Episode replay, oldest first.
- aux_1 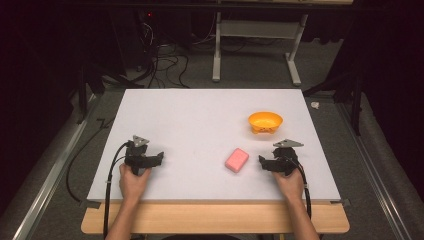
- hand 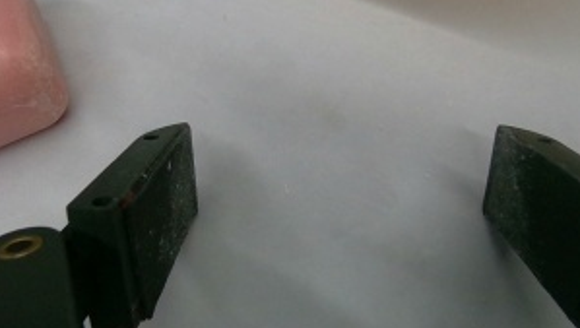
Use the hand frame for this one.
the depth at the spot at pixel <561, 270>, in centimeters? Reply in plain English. From where the picture was taken, the spot at pixel <561, 270> is about 6.9 cm away.
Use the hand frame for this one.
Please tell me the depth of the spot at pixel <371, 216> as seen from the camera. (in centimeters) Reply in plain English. The distance between the lens and the spot at pixel <371, 216> is 10.3 cm.
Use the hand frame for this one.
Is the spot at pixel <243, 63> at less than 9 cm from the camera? No
